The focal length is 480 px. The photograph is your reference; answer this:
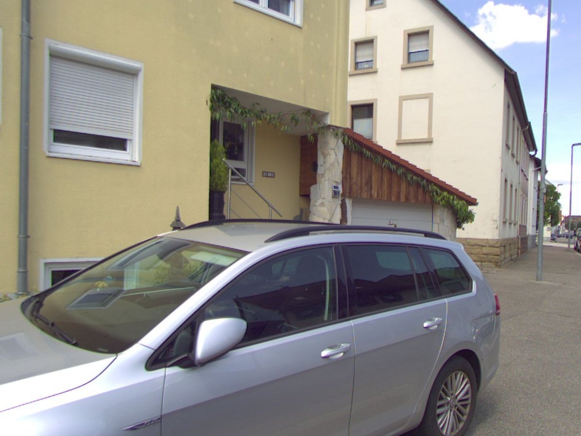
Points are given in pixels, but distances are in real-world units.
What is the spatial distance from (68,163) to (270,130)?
15.5 feet

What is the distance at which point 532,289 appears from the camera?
11325mm

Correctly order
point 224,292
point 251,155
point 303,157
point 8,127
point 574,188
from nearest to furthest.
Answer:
point 224,292 → point 8,127 → point 251,155 → point 303,157 → point 574,188

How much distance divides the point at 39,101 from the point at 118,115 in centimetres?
103

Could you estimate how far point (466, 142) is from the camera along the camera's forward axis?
59.6 ft

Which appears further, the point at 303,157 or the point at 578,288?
the point at 578,288

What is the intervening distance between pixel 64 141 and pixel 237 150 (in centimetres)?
390

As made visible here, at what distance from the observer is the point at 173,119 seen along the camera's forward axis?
7.36 metres

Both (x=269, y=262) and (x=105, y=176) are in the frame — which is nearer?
(x=269, y=262)

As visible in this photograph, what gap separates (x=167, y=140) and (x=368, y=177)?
194 inches

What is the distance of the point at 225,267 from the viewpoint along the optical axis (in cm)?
234

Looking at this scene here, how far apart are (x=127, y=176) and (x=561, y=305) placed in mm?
8313

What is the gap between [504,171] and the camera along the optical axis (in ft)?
59.7

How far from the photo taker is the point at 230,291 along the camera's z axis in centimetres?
383

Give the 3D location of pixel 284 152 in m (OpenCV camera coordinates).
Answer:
(-0.13, -1.36, 10.51)

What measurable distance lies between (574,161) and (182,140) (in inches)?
1524

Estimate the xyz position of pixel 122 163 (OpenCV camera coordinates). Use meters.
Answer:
(-2.36, -0.74, 6.86)

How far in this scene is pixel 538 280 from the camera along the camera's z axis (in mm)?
13245

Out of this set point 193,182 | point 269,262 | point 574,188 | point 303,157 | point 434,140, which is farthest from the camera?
point 574,188

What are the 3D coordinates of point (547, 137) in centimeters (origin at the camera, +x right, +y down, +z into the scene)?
(718, -216, 1350)

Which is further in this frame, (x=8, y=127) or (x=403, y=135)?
(x=403, y=135)

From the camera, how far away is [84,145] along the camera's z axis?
6663 mm

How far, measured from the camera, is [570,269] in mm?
17163
